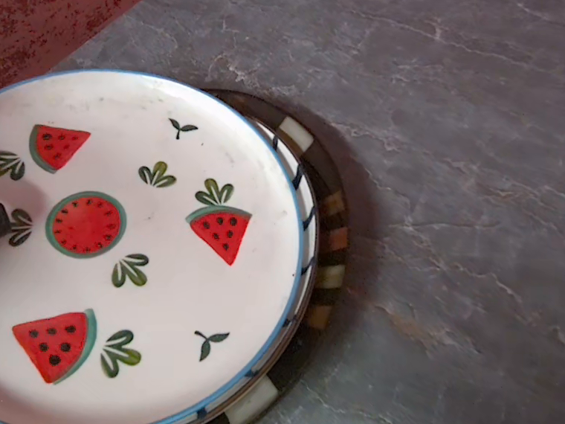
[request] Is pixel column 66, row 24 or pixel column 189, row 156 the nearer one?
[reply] pixel column 189, row 156
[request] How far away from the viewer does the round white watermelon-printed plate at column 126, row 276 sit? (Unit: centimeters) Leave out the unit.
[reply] 25.7
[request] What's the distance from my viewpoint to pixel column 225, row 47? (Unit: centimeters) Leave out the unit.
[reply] 39.9
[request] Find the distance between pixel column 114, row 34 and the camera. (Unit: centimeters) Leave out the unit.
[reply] 43.8
